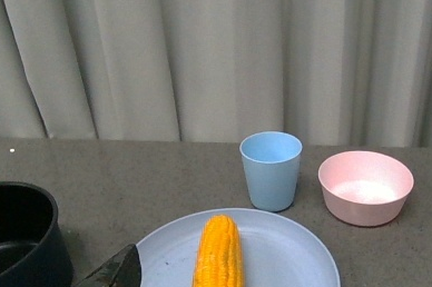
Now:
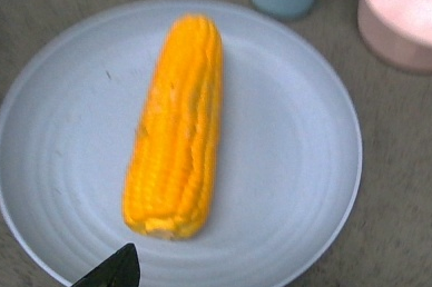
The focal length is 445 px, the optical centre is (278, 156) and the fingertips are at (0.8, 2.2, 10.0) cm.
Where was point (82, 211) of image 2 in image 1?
out of view
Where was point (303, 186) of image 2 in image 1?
out of view
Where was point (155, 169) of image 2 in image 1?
out of view
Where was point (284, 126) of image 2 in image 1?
[287, 273]
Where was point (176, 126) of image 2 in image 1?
[216, 273]
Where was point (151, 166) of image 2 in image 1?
out of view
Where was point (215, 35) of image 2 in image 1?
[233, 224]
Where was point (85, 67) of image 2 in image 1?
[151, 260]
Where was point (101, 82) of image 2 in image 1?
[163, 268]
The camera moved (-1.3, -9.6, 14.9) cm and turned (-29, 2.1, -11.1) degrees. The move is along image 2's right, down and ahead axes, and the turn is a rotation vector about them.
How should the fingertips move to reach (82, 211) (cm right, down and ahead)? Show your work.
Match in image 1: out of view, so can't triangulate
Depth ~ 26.7 cm
Right of the camera = (x - centre x) * depth / focal length = (82 - 278) * 26.7 / 445 = -11.8 cm
Down from the camera = (y - centre y) * depth / focal length = (211 - 156) * 26.7 / 445 = 3.3 cm
Offset = (right, down, depth) - fingertips = (-11.8, 3.3, 26.7) - (0.8, 2.2, 10.0) = (-12.6, 1.1, 16.7) cm
Between the fingers? no
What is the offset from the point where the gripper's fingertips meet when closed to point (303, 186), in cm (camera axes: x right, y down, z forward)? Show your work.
Match in image 1: out of view, so can't triangulate
Depth ~ 29.7 cm
Right of the camera = (x - centre x) * depth / focal length = (303 - 278) * 29.7 / 445 = 1.7 cm
Down from the camera = (y - centre y) * depth / focal length = (186 - 156) * 29.7 / 445 = 2.0 cm
Offset = (right, down, depth) - fingertips = (1.7, 2.0, 29.7) - (0.8, 2.2, 10.0) = (0.9, -0.2, 19.7) cm
Between the fingers? no
